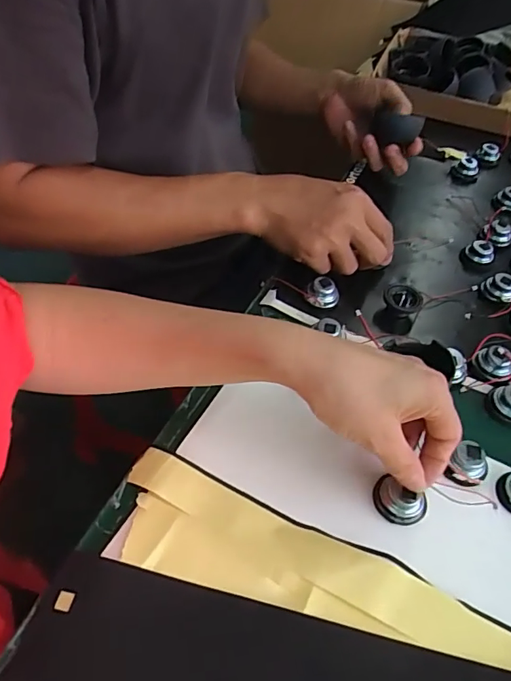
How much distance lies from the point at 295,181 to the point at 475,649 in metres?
0.392

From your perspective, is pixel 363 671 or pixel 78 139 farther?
pixel 78 139

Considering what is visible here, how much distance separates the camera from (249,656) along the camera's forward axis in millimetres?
278

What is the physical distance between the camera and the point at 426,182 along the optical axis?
65.2 centimetres

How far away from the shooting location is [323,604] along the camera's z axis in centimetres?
29.8

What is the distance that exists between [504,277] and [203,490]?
372mm

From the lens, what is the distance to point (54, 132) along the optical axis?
0.425 metres

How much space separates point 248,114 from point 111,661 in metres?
0.748

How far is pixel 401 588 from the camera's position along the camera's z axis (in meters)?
0.308

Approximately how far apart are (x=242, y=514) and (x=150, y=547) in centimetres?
6.4

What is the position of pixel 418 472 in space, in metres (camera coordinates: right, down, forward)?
(0.108, 0.087, 0.318)

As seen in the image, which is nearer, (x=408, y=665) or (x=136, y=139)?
(x=408, y=665)

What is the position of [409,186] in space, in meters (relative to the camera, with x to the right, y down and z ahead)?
(0.205, -0.204, 0.640)

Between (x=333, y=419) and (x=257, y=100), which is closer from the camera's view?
(x=333, y=419)

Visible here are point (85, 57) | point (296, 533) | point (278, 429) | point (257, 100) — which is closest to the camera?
point (296, 533)

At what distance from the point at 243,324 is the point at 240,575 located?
0.522ft

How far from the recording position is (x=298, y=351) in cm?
28.5

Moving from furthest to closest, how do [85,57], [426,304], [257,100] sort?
1. [257,100]
2. [426,304]
3. [85,57]

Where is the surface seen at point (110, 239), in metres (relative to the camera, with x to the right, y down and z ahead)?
(-0.139, -0.096, 0.461)

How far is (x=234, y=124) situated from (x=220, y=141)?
0.060m

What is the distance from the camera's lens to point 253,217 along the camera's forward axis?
1.489ft

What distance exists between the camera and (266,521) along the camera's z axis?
33.0 centimetres

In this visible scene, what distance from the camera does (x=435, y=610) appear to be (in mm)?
301
